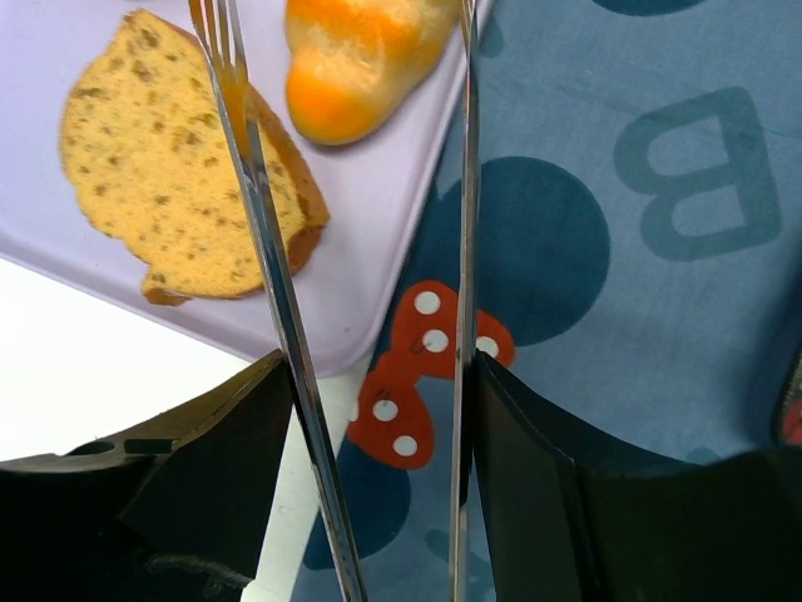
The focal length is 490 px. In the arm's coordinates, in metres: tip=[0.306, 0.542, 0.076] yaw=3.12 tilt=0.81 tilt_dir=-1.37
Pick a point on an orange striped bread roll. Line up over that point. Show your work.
Orange striped bread roll: at (364, 53)
Where the gripper would land: (412, 338)
Error right in the picture ≈ -0.011 m
Error up in the picture ≈ 0.099 m
Picture right, in the arm's axes = (cos(yaw), sin(yaw)) = (cos(3.12), sin(3.12)) = (-1.000, 0.022)
Picture up, in the arm's axes = (-sin(yaw), cos(yaw)) = (-0.022, -1.000)
Move = error right · picture right + error up · picture up = -0.011 · (-1.000, 0.022) + 0.099 · (-0.022, -1.000) = (0.009, -0.099) m
New position = tip + move = (0.306, 0.542) + (0.009, -0.099) = (0.315, 0.443) m
Length of the move = √(0.009² + (-0.099)²) = 0.099 m
Already lined up (within 0.02 m)? 0.099 ≥ 0.02, so no
